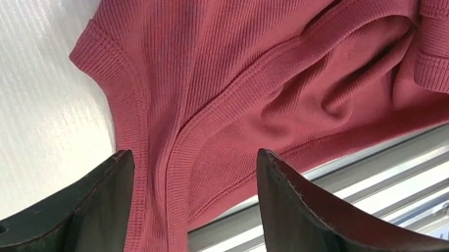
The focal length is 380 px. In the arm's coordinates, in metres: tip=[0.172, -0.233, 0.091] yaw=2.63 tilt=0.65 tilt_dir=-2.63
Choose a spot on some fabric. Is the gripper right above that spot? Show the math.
Fabric: pixel (309, 16)
Spot straight below the gripper: (151, 109)
Offset right in the picture ≈ 0.090 m
Offset up in the picture ≈ 0.046 m
Picture right, in the arm's axes = (cos(yaw), sin(yaw)) = (cos(2.63), sin(2.63)) = (-0.872, 0.490)
Picture up, in the arm's axes = (-sin(yaw), cos(yaw)) = (-0.490, -0.872)
Move = offset right × picture right + offset up × picture up = 0.090 × (-0.872, 0.490) + 0.046 × (-0.490, -0.872) = (-0.101, 0.004) m
Goal = tip + move = (0.172, -0.233) + (-0.101, 0.004) = (0.071, -0.229) m
Length of the move = √((-0.101)² + 0.004²) = 0.101 m
Lined up (within 0.02 m)? 0.101 ≥ 0.02, so no
